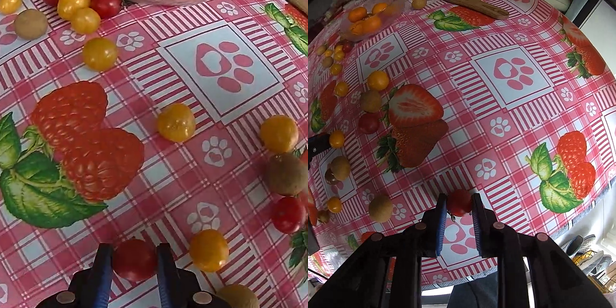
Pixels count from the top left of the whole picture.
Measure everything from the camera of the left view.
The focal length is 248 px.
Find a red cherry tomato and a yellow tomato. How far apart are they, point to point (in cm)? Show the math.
Red cherry tomato: pixel (134, 259), depth ~ 11.4 cm
Yellow tomato: pixel (209, 250), depth ~ 11.6 cm
Gap in the image plane ~ 3.7 cm
Depth gap = 11.6 - 11.4 = 0.2 cm
Straight-line distance = sqrt(gap in the image plane**2 + depth gap**2) = sqrt(3.7**2 + 0.2**2) = 3.7 cm
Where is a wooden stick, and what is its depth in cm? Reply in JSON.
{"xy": [307, 7], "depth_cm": 16.2}
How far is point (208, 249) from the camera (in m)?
0.116
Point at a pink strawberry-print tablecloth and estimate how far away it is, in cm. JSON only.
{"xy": [221, 66], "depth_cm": 15.0}
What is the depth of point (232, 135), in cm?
14.3
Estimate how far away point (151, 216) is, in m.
0.134
